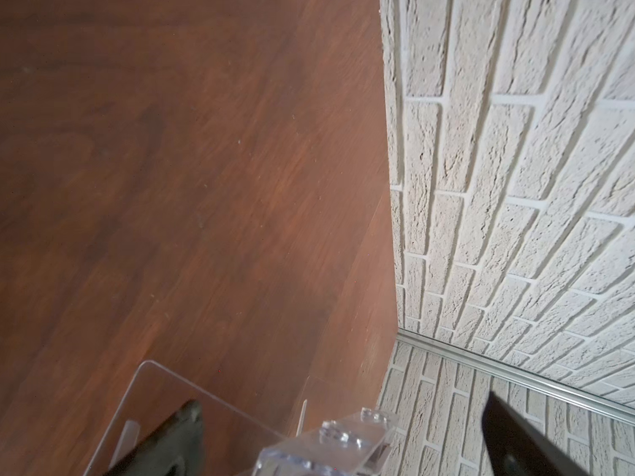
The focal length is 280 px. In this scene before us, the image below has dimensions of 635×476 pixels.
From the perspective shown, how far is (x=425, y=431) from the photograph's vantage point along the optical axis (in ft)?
2.42

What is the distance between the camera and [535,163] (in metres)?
0.32

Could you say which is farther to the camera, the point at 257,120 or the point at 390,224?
the point at 390,224

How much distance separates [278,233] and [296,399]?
171 millimetres

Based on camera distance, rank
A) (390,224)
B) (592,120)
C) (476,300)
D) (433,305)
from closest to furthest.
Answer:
(592,120), (390,224), (476,300), (433,305)

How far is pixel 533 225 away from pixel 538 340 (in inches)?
14.63

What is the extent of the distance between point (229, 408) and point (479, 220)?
0.41 metres

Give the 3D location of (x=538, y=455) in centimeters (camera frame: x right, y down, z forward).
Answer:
(5.2, 4.8, 6.0)

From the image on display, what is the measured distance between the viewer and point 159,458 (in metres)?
0.07

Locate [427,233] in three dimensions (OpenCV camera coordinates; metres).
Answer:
(0.199, -0.007, 0.492)

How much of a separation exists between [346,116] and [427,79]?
123 millimetres

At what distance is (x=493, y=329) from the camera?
25.41 inches

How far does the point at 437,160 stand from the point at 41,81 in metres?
0.38

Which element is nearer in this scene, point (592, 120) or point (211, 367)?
point (211, 367)

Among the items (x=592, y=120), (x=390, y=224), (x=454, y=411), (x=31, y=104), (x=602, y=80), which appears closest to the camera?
(x=31, y=104)

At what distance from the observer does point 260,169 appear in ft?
0.56

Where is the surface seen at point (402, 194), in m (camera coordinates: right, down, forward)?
(0.138, -0.064, 0.446)

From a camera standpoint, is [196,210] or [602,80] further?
[602,80]

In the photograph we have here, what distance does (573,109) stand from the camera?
0.855ft

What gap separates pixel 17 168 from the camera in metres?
0.09

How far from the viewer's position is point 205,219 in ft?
0.47

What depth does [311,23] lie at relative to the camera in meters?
0.18

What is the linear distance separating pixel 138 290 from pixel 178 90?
7.6 centimetres
